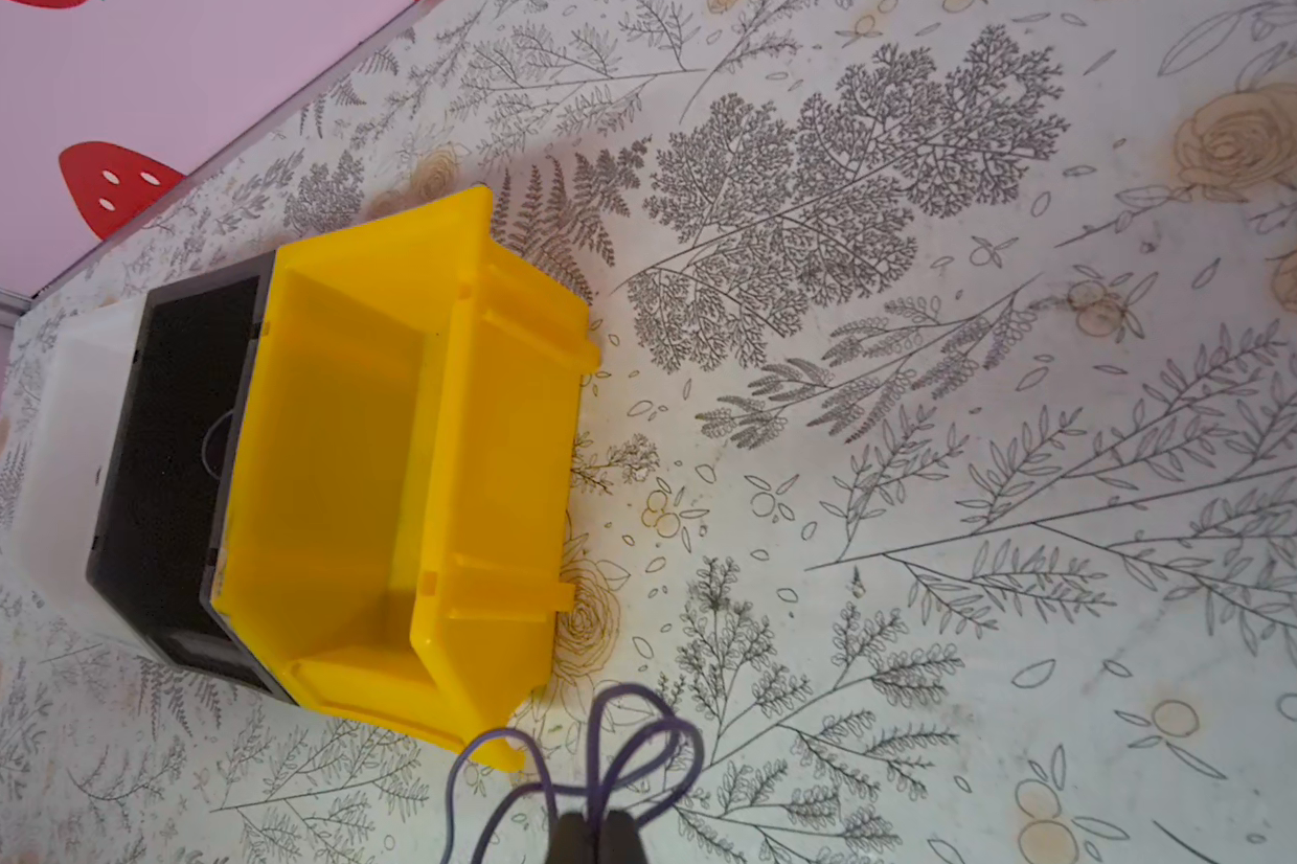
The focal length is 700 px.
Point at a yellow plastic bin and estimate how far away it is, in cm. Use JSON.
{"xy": [390, 587], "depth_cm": 33.2}
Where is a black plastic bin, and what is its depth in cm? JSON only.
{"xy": [153, 556], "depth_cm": 36.1}
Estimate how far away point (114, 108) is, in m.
0.539
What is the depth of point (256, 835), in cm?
35.9
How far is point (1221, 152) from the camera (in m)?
0.186
